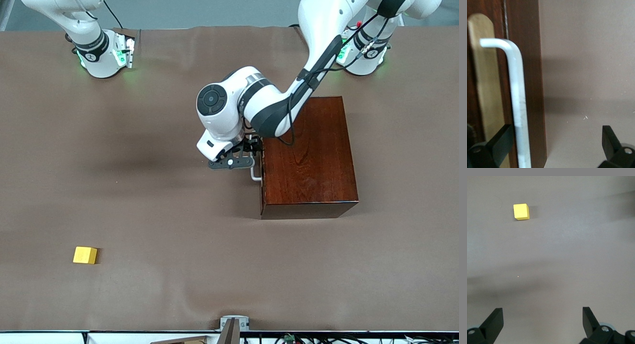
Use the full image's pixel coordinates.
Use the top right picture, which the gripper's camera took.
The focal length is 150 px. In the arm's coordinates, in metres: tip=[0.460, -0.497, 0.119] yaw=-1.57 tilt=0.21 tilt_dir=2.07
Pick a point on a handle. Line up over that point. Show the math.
Handle: pixel (516, 98)
Where the gripper would land: (574, 95)
Offset right in the image ≈ -0.032 m
Offset up in the image ≈ 0.046 m
Image right, in the arm's axes = (cos(yaw), sin(yaw)) = (cos(-1.57), sin(-1.57)) = (0.001, -1.000)
Image up, in the arm's axes = (-sin(yaw), cos(yaw)) = (1.000, 0.001)
Move = offset right * image right + offset up * image up = -0.032 * (0.001, -1.000) + 0.046 * (1.000, 0.001) = (0.046, 0.032) m
Target = tip + move = (0.460, -0.497) + (0.046, 0.032) = (0.506, -0.465) m
Length of the move = sqrt(0.046^2 + 0.032^2) = 0.056 m
Lined up already (within 0.02 m)? 0.056 >= 0.02, so no
